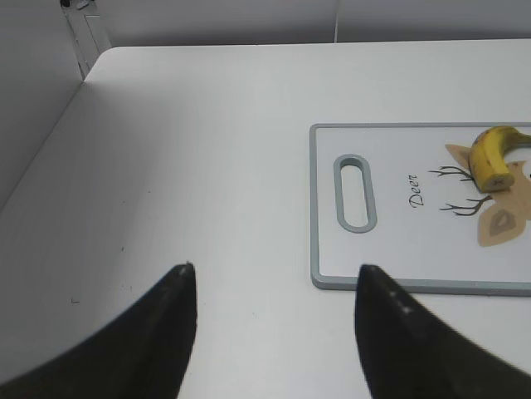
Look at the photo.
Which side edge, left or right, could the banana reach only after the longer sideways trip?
left

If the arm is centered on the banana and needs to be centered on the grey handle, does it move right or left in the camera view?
left

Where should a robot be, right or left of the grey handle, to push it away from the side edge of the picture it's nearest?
right

